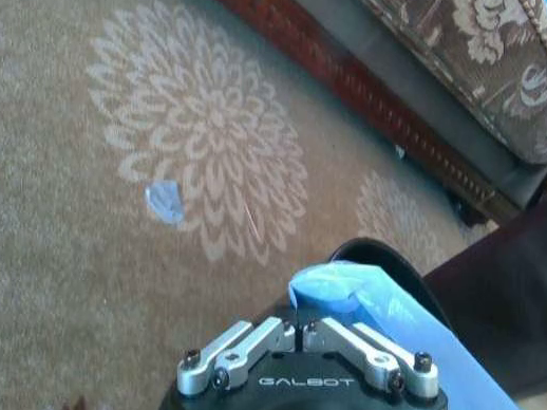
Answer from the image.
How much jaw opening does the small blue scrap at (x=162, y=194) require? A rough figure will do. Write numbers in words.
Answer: four centimetres
